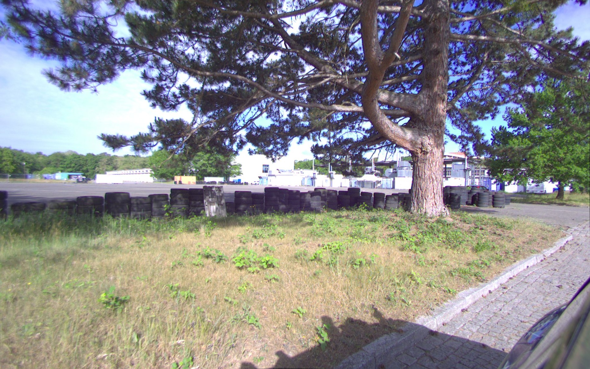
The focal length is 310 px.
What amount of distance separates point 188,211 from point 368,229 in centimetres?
603

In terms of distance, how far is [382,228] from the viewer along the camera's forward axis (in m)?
8.05

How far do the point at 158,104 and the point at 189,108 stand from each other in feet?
2.54

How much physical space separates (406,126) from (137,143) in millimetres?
8106

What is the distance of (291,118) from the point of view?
12.7 m

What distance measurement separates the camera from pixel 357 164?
16564 millimetres

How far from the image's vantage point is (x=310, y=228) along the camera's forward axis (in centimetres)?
740

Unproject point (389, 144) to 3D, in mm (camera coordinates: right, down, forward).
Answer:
(3977, -1433, 12370)

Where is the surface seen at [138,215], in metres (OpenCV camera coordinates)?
(-4.48, 0.98, 8.97)

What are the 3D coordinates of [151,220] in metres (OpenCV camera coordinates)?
(-3.53, 0.97, 7.74)

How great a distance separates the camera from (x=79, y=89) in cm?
583

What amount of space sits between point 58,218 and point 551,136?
3649 cm

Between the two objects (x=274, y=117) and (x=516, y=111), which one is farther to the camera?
(x=516, y=111)

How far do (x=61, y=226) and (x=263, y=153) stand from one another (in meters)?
7.90

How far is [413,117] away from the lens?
9822 millimetres

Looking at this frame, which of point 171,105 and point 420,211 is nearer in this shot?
point 171,105

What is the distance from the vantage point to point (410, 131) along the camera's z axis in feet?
30.5

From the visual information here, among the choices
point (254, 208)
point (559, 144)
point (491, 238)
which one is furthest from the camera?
point (559, 144)

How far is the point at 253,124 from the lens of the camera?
1150 centimetres

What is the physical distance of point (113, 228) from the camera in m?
7.04

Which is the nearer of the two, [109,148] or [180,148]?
[109,148]

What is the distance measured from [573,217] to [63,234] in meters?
19.4

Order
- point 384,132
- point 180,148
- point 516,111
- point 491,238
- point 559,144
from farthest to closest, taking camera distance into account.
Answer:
point 516,111 > point 559,144 > point 384,132 > point 180,148 > point 491,238
